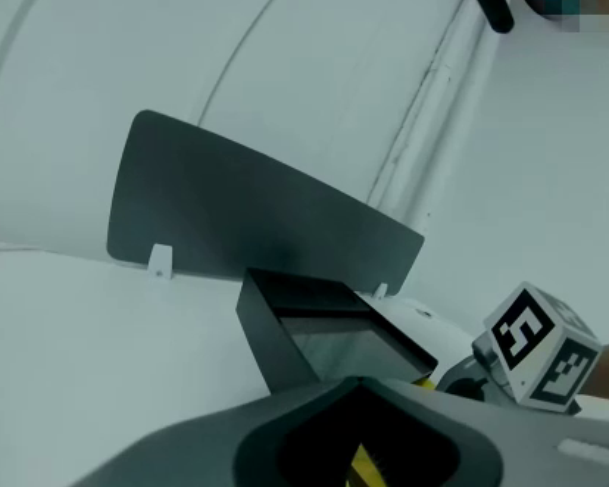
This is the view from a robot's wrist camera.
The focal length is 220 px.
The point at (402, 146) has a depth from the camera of sixty-one centimetres.
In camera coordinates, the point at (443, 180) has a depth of sixty-nine centimetres.
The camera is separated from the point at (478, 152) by seventy-four centimetres.
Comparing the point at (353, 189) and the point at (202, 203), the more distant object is the point at (353, 189).
